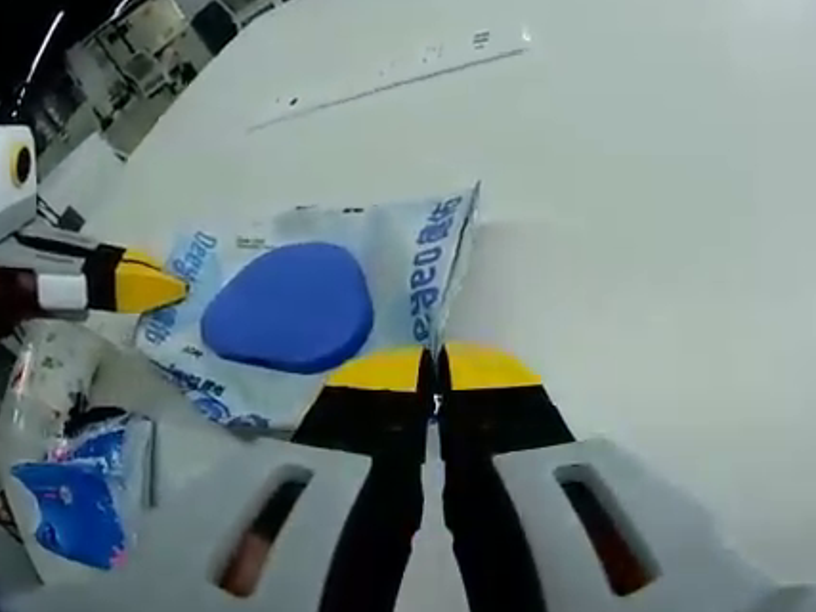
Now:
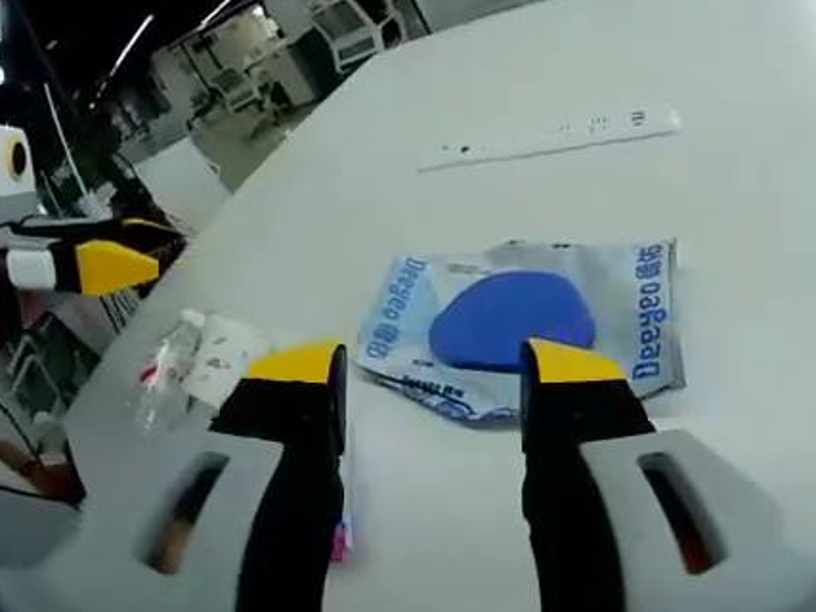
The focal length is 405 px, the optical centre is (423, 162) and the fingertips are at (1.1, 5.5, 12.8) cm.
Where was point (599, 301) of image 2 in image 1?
[377, 276]
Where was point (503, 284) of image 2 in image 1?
[283, 258]
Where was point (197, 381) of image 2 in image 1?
[38, 384]
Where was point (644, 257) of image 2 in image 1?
[437, 214]
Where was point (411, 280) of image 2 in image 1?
[200, 257]
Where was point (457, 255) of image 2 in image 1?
[248, 226]
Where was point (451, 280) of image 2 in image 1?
[238, 256]
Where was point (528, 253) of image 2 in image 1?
[316, 220]
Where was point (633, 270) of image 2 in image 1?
[417, 233]
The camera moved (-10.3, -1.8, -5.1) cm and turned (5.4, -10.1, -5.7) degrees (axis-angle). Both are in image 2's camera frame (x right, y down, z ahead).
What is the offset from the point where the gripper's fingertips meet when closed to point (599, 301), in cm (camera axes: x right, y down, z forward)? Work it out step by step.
In image 1: (377, 276)
Lens distortion: too large to triangulate
Depth by eye ≈ 21.7 cm
Right of the camera ≈ 10.6 cm
Down from the camera ≈ 8.4 cm
Offset = (right, down, depth) - fingertips = (10.6, 8.4, 21.7) - (1.1, 5.5, 12.8) = (9.5, 2.9, 8.9) cm
Between the fingers? no
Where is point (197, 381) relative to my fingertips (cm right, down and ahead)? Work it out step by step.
In image 1: (38, 384)
Lens distortion: too large to triangulate
Depth by eye ≈ 25.5 cm
Right of the camera ≈ -18.4 cm
Down from the camera ≈ 17.9 cm
Offset = (right, down, depth) - fingertips = (-18.4, 17.9, 25.5) - (1.1, 5.5, 12.8) = (-19.5, 12.4, 12.7) cm
Between the fingers? no
